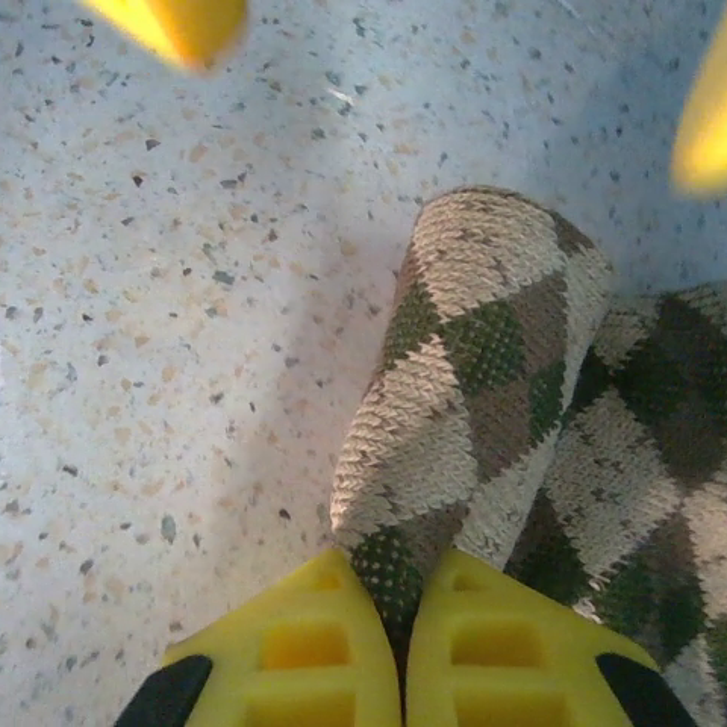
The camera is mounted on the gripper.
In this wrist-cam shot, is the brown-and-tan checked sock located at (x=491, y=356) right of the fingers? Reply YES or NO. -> YES
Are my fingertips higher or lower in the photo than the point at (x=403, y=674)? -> The fingertips are higher in the photo.
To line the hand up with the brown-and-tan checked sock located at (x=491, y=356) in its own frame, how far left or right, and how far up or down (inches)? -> You'd move 0.5 inches right and 1.4 inches up.
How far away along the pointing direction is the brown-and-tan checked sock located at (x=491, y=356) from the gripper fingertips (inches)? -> Around 0.5 inches to go.
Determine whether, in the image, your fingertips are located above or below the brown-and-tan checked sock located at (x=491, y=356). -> The fingertips appear below the brown-and-tan checked sock located at (x=491, y=356) in the image.
